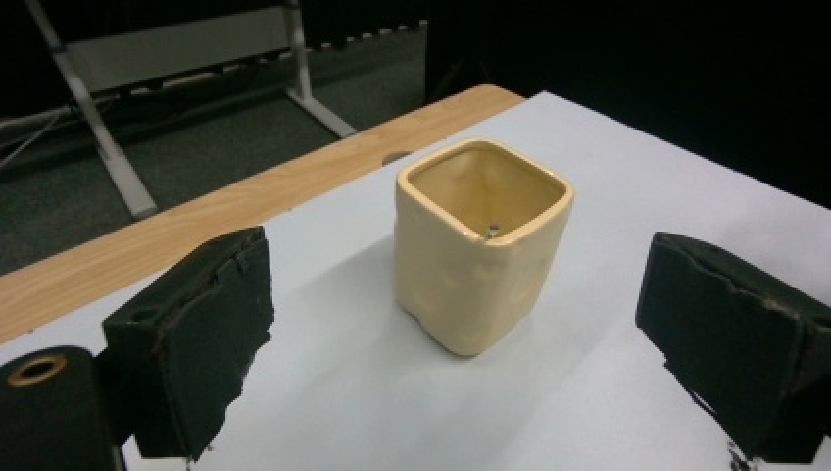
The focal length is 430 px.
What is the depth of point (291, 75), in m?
2.041
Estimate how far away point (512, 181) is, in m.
0.279
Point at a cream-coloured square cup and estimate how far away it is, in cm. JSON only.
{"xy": [471, 265], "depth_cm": 21.9}
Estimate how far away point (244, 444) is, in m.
0.239
